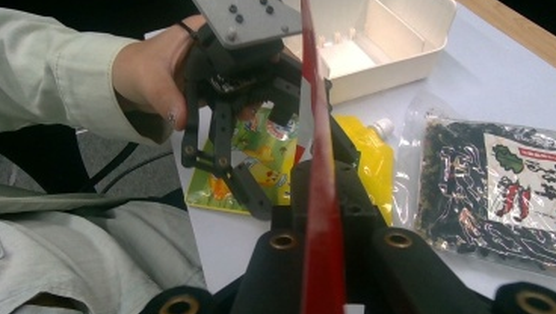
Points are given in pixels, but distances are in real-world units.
Prompt: How much distance lies between the point at (370, 62) and the point at (111, 311), point to point? Roughly is fine.
Response: About 0.41 m.

Prompt: Give me the range from the camera to the point at (92, 151). Roughly is fine.
Response: About 1.30 m.

Prompt: At what distance from the camera does the point at (532, 83) appear? Roughly is fine.
Response: About 0.41 m.

Prompt: Which is the far one, the point at (452, 183) or the point at (150, 71)?
Response: The point at (452, 183).

Prompt: Judge whether the point at (484, 104) lies more than 0.8 m away from the camera.
Response: No.

Prompt: I'd like to know the distance between the point at (452, 183) and the point at (92, 151). Roughly is fine.
Response: About 1.33 m.

Prompt: how far is the point at (150, 71) from the point at (532, 83) in real life
Roughly is fine.
Response: About 0.45 m.

